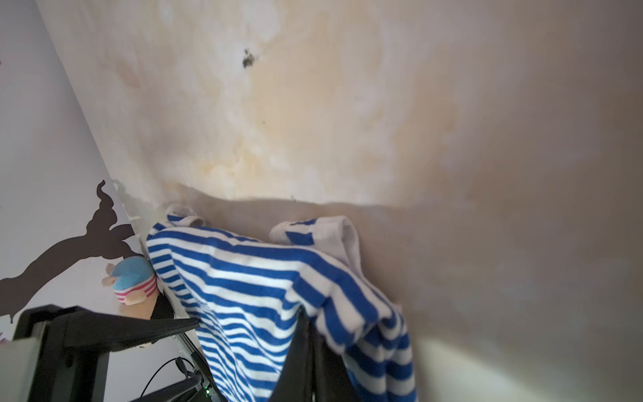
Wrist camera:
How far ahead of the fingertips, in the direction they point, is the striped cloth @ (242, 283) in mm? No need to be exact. 22 mm
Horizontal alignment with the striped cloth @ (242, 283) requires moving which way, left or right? left
